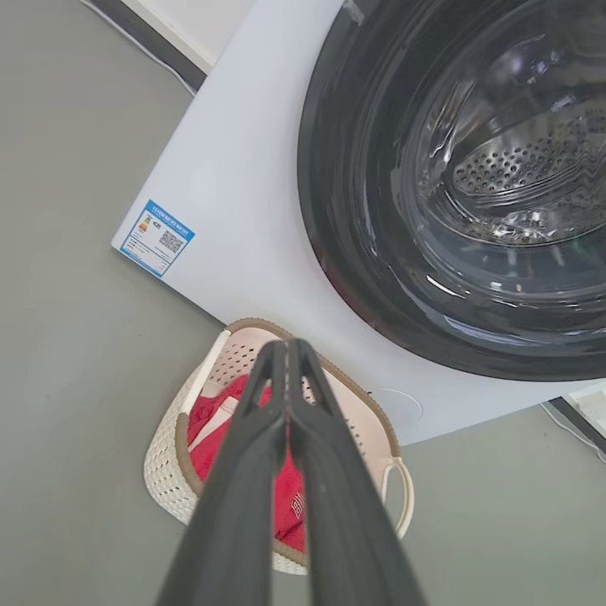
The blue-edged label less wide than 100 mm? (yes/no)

yes

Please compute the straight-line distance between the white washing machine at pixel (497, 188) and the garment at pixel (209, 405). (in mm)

423 mm

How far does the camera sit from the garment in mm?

528 mm

